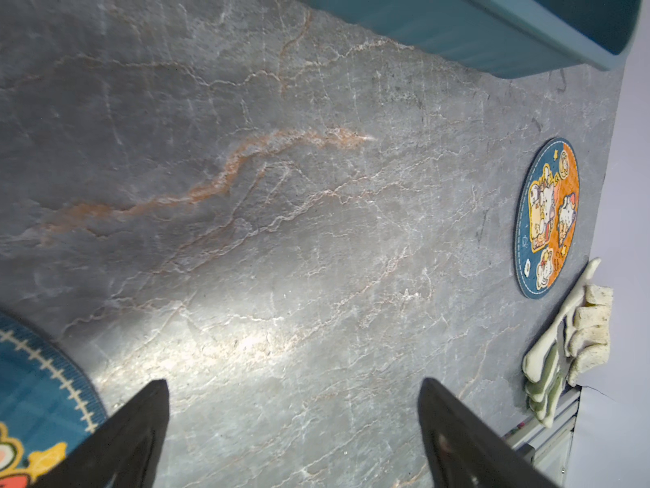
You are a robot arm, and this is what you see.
The along-axis distance from the fingertips to the blue-and-orange coaster located at [549, 194] works out to 24cm.
Horizontally, the blue-and-orange coaster located at [549, 194] is offset from the gripper to the right.
